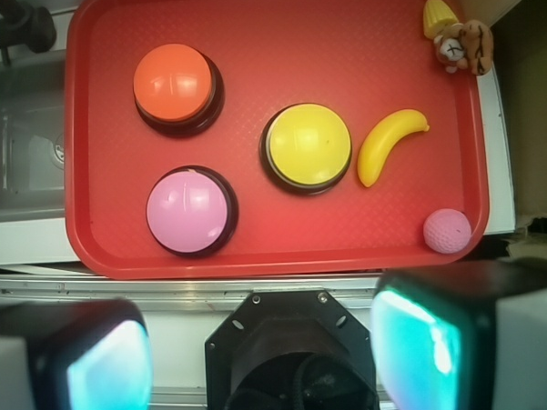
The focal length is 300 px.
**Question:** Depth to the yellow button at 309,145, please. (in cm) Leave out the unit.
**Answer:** 26.2

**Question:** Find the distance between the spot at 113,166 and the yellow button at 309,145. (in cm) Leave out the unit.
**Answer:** 19.1

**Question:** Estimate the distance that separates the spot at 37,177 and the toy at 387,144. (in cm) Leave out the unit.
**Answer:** 34.9

